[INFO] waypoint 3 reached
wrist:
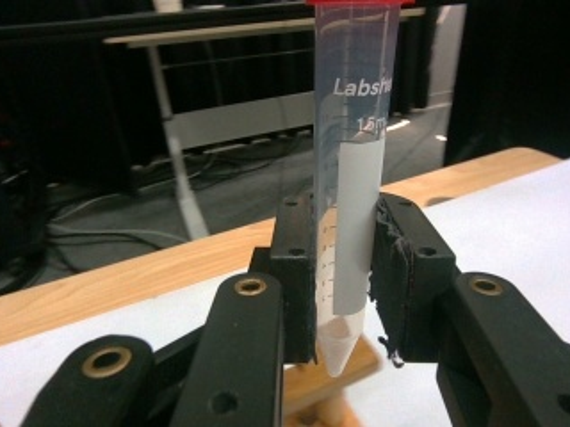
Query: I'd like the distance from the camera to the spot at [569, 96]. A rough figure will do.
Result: 1.1 m.
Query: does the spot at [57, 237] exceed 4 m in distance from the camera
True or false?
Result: False.
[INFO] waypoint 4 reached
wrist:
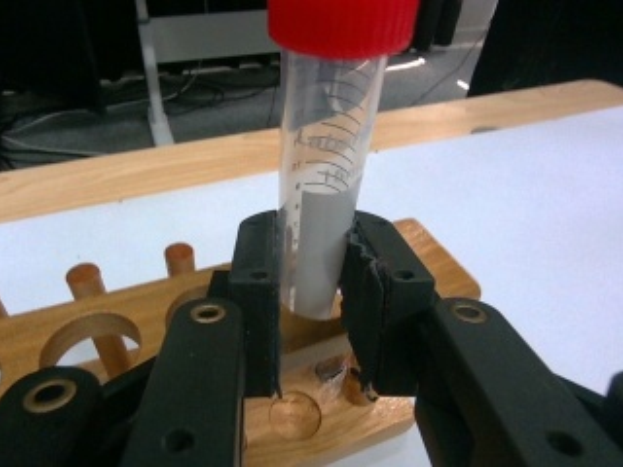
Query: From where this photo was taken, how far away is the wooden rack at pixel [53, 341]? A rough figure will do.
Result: 0.1 m.
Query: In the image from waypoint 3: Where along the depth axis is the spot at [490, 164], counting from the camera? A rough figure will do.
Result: 0.6 m.
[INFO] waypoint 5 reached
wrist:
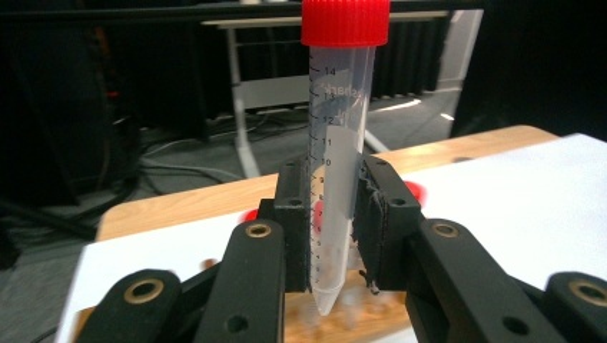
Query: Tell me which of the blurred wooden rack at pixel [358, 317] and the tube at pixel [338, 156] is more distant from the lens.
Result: The blurred wooden rack.
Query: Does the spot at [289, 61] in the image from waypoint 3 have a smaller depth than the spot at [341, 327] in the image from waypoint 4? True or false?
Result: False.
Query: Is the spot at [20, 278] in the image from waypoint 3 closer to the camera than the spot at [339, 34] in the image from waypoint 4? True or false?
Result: False.
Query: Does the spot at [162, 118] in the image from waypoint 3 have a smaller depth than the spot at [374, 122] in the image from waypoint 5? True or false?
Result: True.
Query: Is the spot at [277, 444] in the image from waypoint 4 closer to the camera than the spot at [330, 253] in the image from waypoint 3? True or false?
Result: False.
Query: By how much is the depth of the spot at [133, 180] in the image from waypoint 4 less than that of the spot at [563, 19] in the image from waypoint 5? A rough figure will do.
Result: 0.8 m.
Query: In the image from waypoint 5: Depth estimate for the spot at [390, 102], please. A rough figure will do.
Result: 2.5 m.
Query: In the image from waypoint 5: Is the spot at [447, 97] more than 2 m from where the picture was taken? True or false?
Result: True.
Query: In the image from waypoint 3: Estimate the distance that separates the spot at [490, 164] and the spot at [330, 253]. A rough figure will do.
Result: 0.6 m.
